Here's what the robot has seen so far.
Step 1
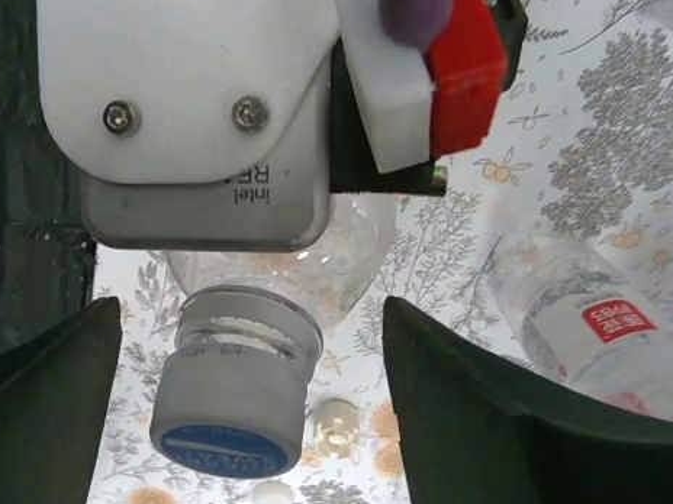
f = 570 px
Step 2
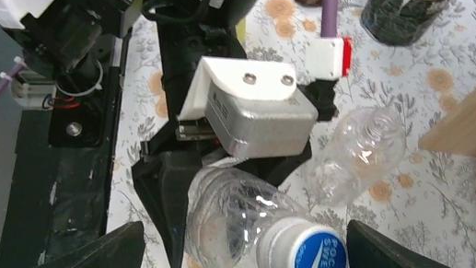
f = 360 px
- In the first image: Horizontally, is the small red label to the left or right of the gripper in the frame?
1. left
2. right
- 2. right
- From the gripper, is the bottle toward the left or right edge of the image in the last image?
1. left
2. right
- 2. right
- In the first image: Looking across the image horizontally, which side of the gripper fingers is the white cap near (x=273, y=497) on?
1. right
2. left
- 1. right
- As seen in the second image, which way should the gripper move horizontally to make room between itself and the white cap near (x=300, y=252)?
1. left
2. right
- 1. left
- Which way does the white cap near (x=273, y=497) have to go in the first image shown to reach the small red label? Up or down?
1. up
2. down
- 1. up
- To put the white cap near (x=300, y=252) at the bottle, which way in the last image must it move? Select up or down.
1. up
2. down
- 1. up
